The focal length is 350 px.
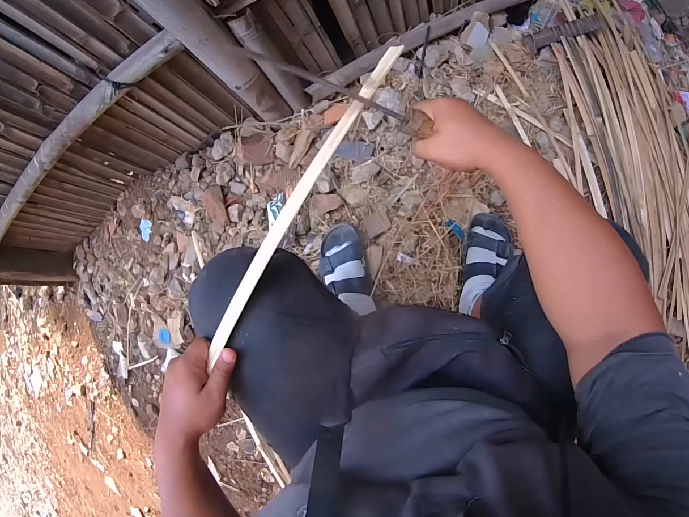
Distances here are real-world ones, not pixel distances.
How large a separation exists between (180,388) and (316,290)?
20.5 centimetres

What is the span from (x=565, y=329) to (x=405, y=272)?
1.457ft

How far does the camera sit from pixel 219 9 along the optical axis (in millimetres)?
460

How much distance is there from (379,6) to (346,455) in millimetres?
816

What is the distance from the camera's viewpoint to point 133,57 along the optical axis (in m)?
0.47

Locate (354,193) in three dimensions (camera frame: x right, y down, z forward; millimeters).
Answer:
(21, -144, 772)

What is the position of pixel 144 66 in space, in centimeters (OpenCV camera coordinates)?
(-37.0, -33.6, 48.0)

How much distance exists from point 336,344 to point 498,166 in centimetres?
25.2

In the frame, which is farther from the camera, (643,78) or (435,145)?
(643,78)

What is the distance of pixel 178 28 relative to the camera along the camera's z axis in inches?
17.33

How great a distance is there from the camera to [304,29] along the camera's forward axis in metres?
0.61

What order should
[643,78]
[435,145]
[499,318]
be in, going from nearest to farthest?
[435,145] < [499,318] < [643,78]

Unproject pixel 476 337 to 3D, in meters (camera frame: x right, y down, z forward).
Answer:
(0.138, 0.085, 0.343)

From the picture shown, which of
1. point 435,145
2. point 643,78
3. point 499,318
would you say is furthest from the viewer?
point 643,78

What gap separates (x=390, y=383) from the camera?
1.115ft

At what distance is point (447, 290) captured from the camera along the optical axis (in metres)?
0.71

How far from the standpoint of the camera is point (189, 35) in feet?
1.51

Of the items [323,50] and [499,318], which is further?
[323,50]

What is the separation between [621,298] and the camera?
232mm

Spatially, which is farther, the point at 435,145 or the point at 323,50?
the point at 323,50

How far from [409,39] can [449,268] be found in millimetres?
544

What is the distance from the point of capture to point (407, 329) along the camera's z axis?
1.216 ft

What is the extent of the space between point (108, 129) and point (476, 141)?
0.79 meters
